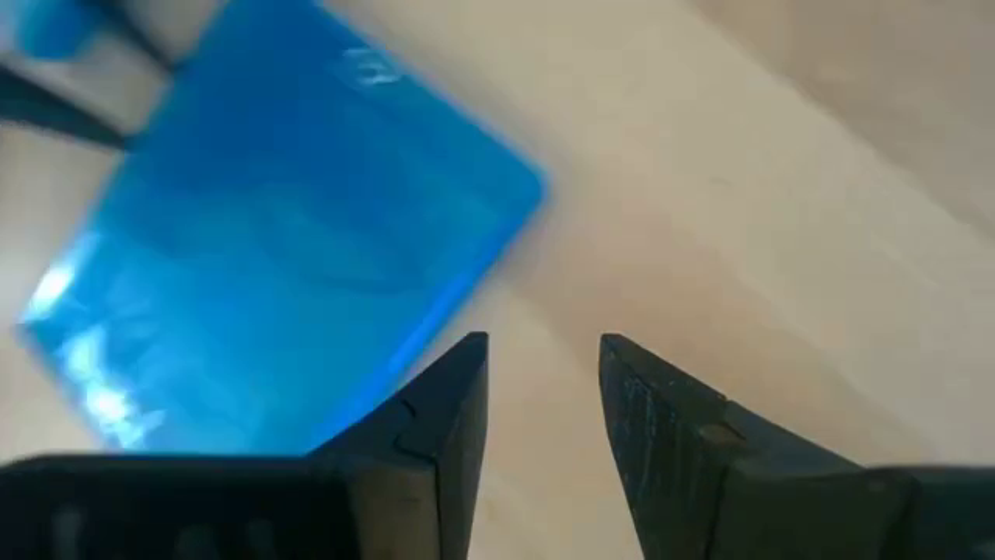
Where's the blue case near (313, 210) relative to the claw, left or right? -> left
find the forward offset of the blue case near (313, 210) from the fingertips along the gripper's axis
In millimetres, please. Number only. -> 65
